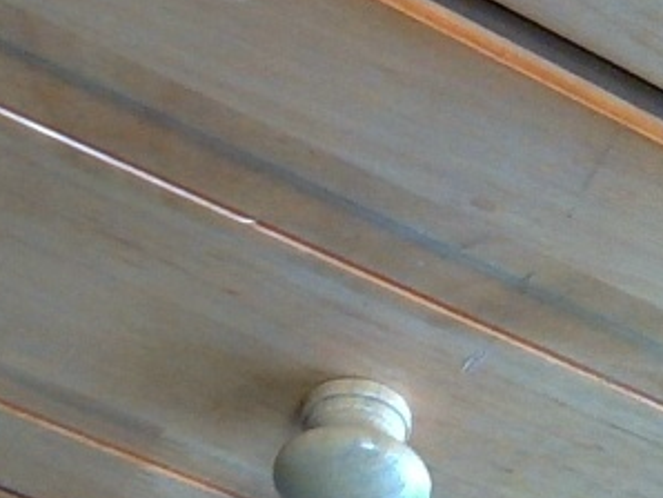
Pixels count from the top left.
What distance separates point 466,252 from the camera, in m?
0.131

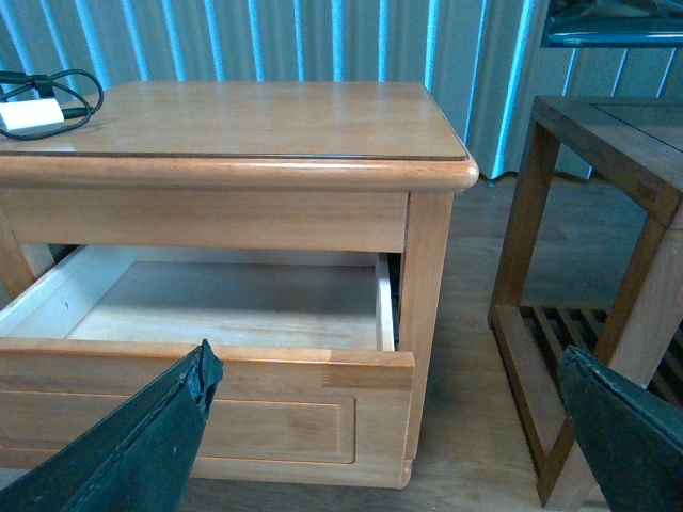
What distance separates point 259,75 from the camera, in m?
1.559

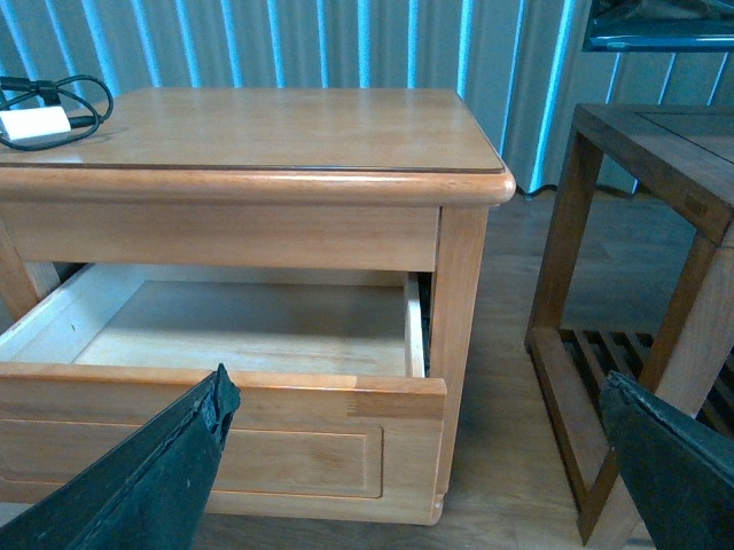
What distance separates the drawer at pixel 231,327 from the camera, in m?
0.502

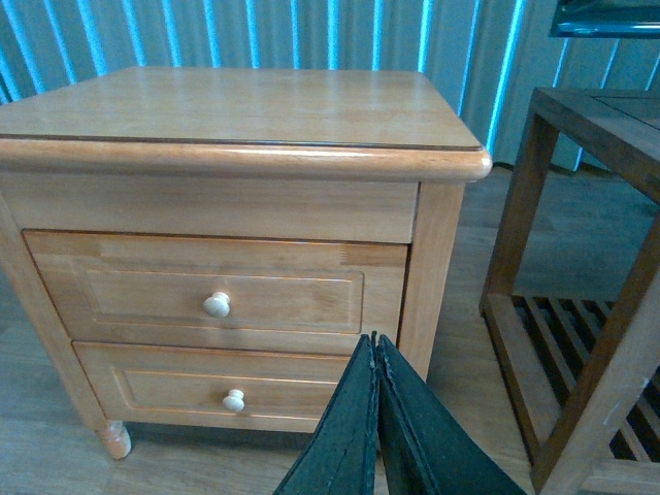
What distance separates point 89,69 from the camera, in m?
1.560

